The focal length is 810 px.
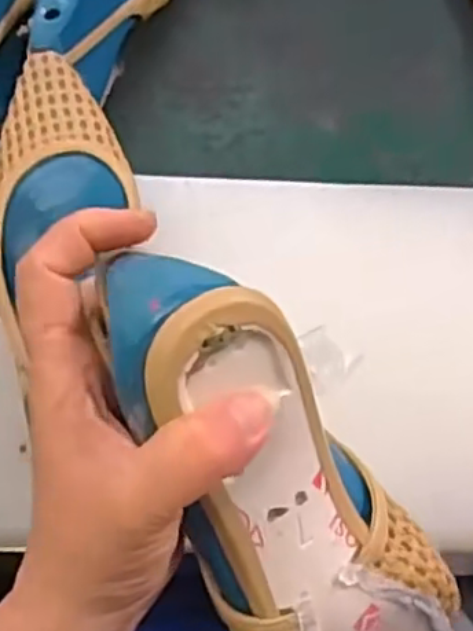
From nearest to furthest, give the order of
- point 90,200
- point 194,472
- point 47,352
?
point 194,472 < point 47,352 < point 90,200

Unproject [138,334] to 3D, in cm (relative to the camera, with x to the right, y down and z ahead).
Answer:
(-2.8, 0.6, 24.0)

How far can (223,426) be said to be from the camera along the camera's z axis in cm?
23.4

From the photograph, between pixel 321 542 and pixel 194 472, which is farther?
pixel 321 542

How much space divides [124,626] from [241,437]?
0.264 ft

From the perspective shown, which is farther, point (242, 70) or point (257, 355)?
point (242, 70)

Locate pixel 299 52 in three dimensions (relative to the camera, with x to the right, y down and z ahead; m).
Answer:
(0.050, -0.202, 0.654)

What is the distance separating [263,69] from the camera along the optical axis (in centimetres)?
64.4

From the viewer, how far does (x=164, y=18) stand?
664 millimetres

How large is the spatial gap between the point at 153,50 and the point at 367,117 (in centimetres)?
16.9

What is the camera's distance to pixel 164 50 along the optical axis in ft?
2.109

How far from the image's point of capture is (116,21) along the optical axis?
1.962ft

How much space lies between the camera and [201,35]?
656mm

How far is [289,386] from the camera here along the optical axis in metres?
0.257

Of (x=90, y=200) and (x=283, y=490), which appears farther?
(x=90, y=200)

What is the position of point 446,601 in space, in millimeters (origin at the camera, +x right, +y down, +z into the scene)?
(84, 115, 312)

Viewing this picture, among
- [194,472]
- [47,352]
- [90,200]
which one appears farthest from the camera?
[90,200]

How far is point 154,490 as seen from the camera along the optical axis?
9.13 inches

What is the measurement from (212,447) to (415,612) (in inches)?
4.95

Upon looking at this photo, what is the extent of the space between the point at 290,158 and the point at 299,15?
0.141 meters

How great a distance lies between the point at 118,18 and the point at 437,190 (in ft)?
0.838

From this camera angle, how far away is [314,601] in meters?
0.275

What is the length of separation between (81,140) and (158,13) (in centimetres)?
23.3
